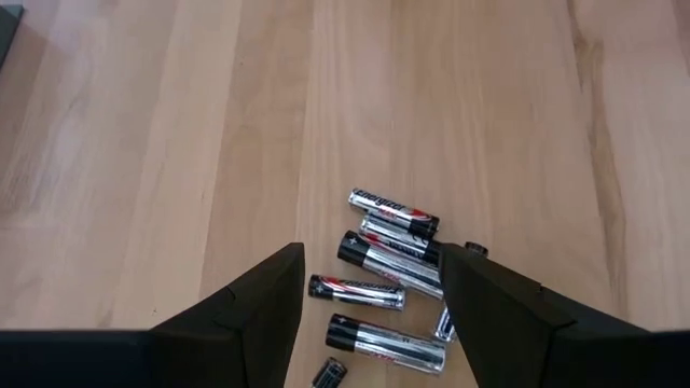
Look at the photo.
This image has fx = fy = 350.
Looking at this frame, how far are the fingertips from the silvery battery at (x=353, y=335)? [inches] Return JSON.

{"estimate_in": 2.1}

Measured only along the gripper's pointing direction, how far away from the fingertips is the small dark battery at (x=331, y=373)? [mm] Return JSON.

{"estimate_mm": 16}

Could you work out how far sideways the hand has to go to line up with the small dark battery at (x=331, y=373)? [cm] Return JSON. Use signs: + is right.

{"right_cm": -1.7}

